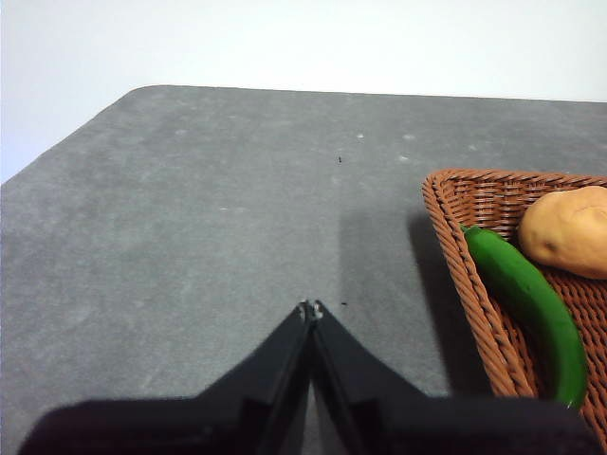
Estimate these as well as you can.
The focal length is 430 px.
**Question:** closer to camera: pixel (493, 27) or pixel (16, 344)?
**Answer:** Pixel (16, 344), I think.

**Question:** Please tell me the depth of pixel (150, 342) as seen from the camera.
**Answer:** Around 27.3cm.

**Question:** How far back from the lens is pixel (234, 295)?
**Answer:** 31.2cm.

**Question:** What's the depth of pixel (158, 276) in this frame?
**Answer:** Around 32.6cm.

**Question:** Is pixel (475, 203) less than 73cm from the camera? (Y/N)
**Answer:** Y

